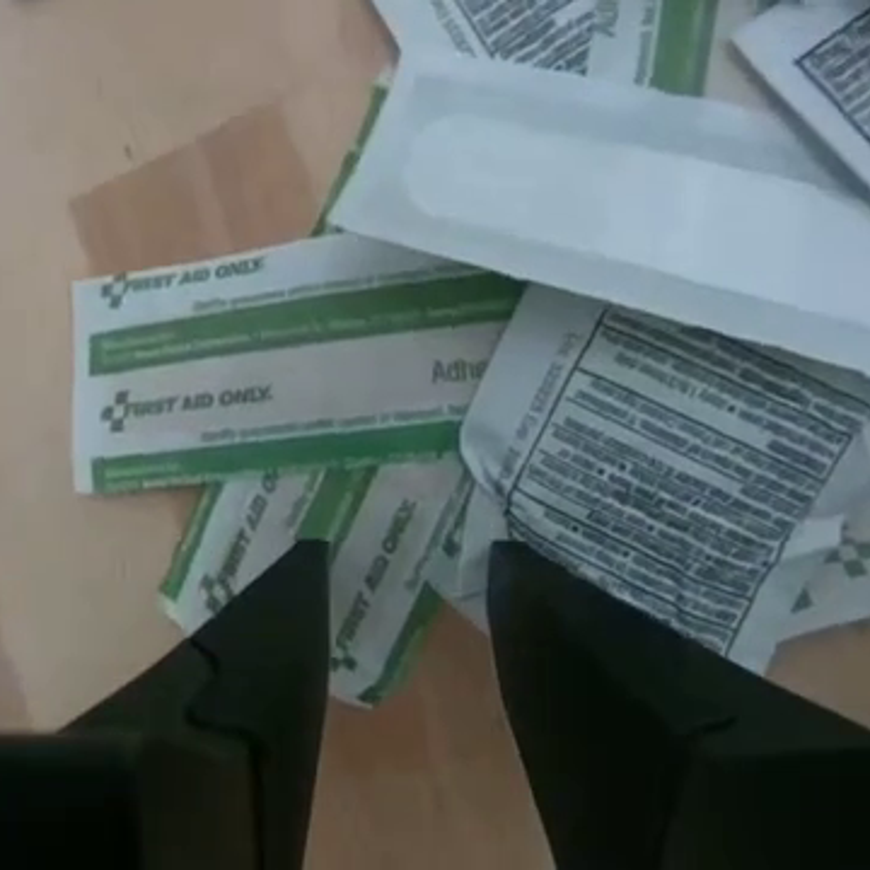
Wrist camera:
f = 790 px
If you number the objects in this photo along a horizontal line so that the green-and-white packet @ (387,508) gets a smaller number than the thin white packet @ (677,450), do you start counting from the left or right? Answer: left
After rotating this photo by 360 degrees, is the thin white packet @ (677,450) to the left or right of the green-and-white packet @ (387,508)? Answer: right
